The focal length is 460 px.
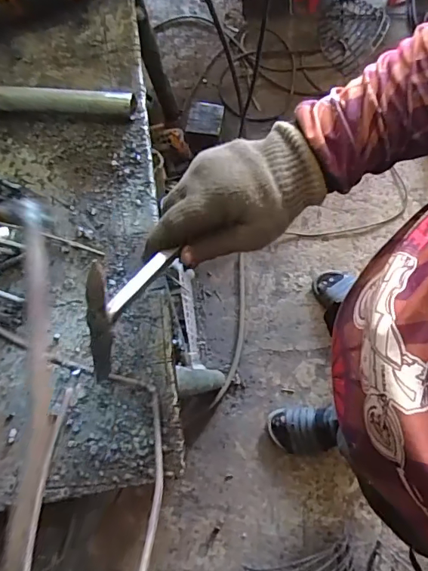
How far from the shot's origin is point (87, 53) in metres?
0.45

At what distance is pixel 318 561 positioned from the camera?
1094 millimetres

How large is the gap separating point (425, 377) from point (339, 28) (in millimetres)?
1407

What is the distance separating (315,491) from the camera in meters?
1.20

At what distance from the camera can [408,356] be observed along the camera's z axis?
259mm

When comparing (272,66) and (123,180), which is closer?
(123,180)

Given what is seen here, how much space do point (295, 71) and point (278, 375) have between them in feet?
3.03

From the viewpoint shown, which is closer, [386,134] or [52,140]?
[386,134]

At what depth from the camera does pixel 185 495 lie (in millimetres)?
1230

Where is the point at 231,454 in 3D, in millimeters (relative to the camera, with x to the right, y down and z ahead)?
(49, 418, 1235)

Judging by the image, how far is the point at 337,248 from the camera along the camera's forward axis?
1.29 m

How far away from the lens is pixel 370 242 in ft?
4.21

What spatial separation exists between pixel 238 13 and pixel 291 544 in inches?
59.53

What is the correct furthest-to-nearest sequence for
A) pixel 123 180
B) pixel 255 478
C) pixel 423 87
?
1. pixel 255 478
2. pixel 123 180
3. pixel 423 87

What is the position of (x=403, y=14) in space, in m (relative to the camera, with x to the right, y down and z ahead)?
(0.624, -0.892, 1.383)

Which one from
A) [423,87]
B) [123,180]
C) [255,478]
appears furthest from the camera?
[255,478]

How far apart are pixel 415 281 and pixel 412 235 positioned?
4.1cm

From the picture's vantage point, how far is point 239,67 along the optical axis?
1383 mm

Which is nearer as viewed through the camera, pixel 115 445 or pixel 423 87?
pixel 423 87

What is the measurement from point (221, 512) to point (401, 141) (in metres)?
1.10

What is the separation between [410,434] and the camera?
25.0 cm

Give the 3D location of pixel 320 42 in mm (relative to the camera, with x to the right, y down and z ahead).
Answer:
(338, -771, 1360)

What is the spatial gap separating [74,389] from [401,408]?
0.25 m
